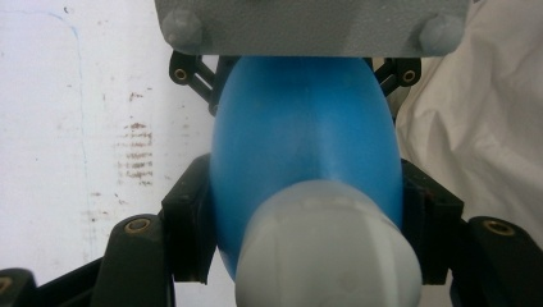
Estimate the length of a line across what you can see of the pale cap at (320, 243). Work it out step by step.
Actual size: about 3.3 cm
Endpoints: (243, 243), (407, 243)
Size in the image = 407 - 243 = 164 px
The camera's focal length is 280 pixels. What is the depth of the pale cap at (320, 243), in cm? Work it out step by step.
Distance from the camera = focal length * actual size / size in the image = 280 * 3.3 / 164 = 5.6 cm
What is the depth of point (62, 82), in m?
0.314
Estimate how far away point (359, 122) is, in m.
0.077
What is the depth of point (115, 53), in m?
0.313
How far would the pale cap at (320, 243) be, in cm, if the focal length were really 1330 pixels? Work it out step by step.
Distance from the camera = focal length * actual size / size in the image = 1330 * 3.3 / 164 = 26.8 cm
